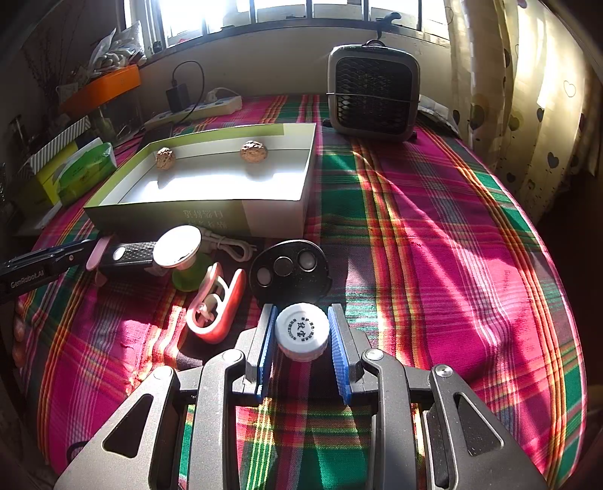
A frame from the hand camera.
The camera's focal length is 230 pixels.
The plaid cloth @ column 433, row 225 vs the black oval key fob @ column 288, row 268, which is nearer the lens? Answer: The black oval key fob
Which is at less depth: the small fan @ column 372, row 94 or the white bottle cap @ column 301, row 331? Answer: The white bottle cap
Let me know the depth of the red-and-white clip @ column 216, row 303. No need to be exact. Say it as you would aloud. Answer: Thirteen centimetres
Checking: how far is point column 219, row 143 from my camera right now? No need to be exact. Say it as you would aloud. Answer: Twenty-six centimetres
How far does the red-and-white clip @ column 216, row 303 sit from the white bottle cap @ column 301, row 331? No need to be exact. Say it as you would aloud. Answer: Six centimetres
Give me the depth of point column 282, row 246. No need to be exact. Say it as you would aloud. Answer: Thirteen centimetres
